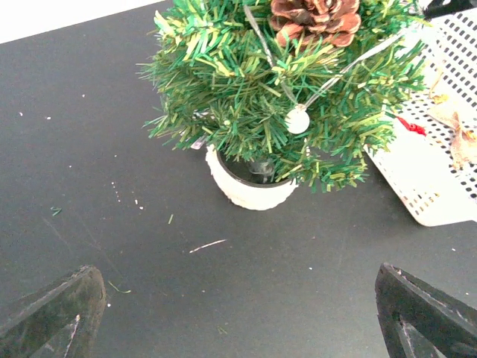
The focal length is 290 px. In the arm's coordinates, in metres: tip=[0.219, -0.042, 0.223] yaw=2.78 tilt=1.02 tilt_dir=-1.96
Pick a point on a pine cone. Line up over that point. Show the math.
Pine cone: at (330, 20)
Where the gripper would land: (232, 338)
Offset right in the picture ≈ 0.042 m
Offset up in the picture ≈ 0.118 m
Picture right, in the arm's axes = (cos(yaw), sin(yaw)) = (cos(2.78), sin(2.78)) = (-0.935, 0.354)
Picture up, in the arm's axes = (-sin(yaw), cos(yaw)) = (-0.354, -0.935)
Move = offset right * picture right + offset up * picture up = 0.042 * (-0.935, 0.354) + 0.118 * (-0.354, -0.935) = (-0.081, -0.095) m
New position = tip + move = (0.219, -0.042) + (-0.081, -0.095) = (0.138, -0.137) m
Distance to move = sqrt((-0.081)^2 + (-0.095)^2) = 0.125 m
Lined up before moving (within 0.02 m)? 0.125 >= 0.02, so no
